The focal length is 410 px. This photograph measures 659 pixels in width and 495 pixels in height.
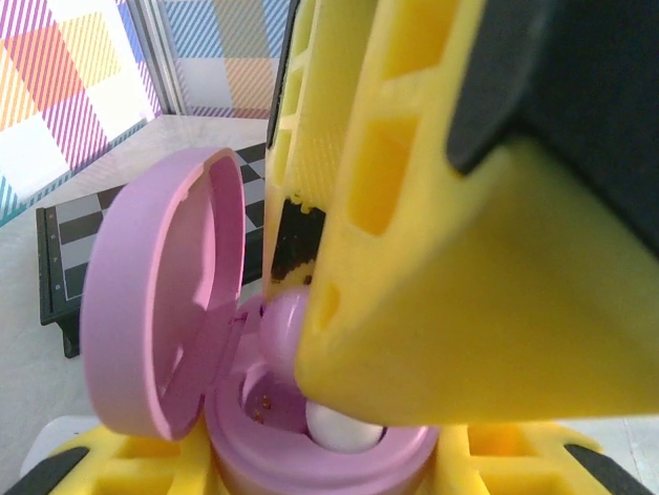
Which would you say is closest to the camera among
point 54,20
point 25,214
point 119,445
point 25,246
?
point 119,445

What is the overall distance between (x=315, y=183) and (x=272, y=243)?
0.52 inches

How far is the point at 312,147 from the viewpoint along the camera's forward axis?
64mm

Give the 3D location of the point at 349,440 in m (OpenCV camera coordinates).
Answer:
(0.003, 0.026, 0.056)

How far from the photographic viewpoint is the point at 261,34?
66.8 centimetres

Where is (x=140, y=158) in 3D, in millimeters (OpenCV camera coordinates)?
(-274, -129, 587)

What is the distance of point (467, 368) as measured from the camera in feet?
0.117

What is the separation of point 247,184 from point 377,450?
0.393 meters

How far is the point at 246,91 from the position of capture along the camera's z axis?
2.418ft

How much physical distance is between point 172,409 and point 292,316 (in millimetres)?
23

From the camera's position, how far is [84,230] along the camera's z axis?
1.246ft

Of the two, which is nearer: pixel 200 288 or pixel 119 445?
pixel 119 445

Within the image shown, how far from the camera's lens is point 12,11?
48.8cm

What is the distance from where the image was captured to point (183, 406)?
0.063 meters

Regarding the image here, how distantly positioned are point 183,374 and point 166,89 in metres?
0.789

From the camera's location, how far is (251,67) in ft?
2.319

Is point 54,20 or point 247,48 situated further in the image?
point 247,48
